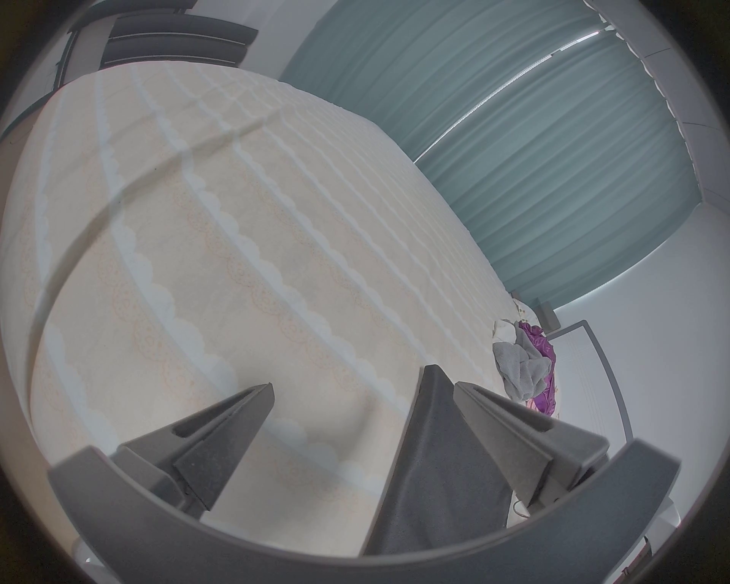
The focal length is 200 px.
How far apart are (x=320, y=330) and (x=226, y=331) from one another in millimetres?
71

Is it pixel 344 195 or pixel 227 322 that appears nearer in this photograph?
pixel 227 322

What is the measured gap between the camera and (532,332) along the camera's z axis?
497 mm

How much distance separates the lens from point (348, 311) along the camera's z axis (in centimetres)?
18.7

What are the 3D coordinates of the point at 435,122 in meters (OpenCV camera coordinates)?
(0.494, -1.187, 1.068)

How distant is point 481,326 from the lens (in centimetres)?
42.8

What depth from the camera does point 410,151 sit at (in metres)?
1.247

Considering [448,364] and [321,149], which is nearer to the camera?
[448,364]

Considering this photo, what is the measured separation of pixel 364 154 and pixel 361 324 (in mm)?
473

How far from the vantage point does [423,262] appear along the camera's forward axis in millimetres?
355

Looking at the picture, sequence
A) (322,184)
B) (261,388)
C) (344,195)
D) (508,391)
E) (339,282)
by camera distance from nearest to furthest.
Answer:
(261,388)
(339,282)
(322,184)
(344,195)
(508,391)

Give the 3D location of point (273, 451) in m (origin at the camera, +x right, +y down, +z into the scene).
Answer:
(-0.055, 0.096, 0.092)

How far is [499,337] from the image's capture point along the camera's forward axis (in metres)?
0.454

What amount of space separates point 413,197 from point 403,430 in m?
0.579

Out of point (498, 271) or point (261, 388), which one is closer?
point (261, 388)

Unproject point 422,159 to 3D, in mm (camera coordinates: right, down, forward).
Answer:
(424, -976, 1243)

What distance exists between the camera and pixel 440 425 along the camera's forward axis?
0.173 metres

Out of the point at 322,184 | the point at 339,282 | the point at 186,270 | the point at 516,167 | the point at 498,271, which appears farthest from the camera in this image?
the point at 498,271

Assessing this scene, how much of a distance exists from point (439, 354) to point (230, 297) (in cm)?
24.9

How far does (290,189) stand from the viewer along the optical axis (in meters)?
0.209

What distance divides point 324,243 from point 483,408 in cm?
19.5

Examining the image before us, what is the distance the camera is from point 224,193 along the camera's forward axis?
14.8 cm

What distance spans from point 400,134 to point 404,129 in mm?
50
